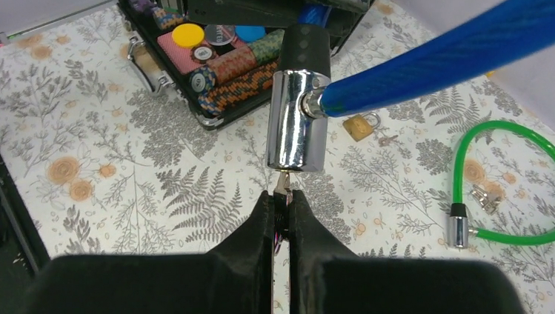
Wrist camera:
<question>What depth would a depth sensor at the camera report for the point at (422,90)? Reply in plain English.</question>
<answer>7.0 cm from the camera.</answer>
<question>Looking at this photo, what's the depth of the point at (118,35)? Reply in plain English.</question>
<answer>The depth is 54.0 cm.</answer>
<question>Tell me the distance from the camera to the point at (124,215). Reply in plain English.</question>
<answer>40.5 cm from the camera.</answer>
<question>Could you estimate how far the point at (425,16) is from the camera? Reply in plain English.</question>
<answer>I'd say 60.9 cm.</answer>
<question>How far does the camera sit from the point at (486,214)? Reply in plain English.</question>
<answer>44.1 cm from the camera.</answer>
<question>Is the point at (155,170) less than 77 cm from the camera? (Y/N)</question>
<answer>Y</answer>
